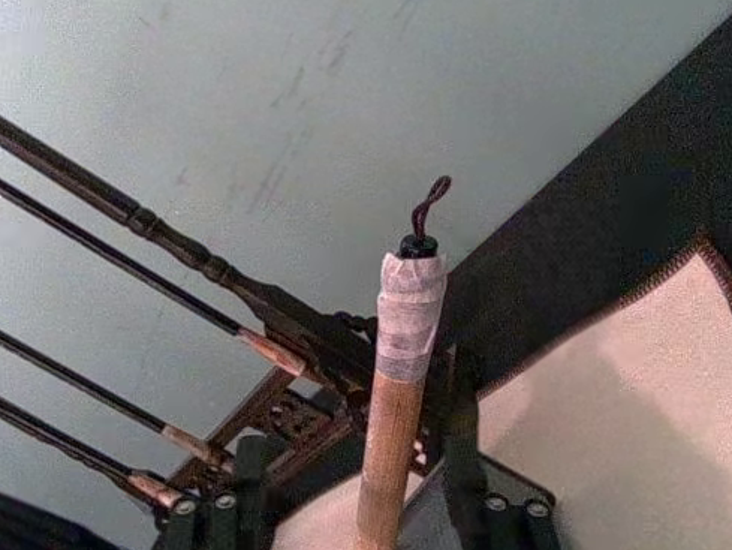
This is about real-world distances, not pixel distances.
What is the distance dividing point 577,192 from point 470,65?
104mm

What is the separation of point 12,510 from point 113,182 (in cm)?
78.2

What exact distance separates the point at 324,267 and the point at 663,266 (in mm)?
298

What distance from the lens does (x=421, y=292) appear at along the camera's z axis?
138mm

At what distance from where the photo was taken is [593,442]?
0.24m

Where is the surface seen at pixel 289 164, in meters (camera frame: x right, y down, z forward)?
(-0.059, -0.085, 0.448)

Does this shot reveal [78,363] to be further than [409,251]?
Yes

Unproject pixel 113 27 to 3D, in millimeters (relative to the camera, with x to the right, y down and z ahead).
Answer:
(-176, -173, 398)

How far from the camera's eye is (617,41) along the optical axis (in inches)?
13.94

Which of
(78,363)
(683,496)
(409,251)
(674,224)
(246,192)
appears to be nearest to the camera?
(409,251)

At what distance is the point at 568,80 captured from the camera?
373 millimetres

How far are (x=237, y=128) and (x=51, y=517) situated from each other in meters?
0.89

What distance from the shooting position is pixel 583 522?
0.741 feet

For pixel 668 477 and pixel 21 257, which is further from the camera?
pixel 21 257

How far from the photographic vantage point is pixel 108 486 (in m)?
0.88

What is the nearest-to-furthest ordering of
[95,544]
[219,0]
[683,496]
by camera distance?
[683,496]
[219,0]
[95,544]

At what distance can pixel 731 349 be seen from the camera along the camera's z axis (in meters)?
0.21

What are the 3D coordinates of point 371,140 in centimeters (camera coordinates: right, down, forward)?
(0.4, -9.7, 42.3)

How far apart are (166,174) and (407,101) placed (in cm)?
20.8

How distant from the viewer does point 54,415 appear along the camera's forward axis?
0.77m

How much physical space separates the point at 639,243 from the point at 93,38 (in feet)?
1.24

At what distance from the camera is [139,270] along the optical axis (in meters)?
0.28

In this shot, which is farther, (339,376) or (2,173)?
(2,173)
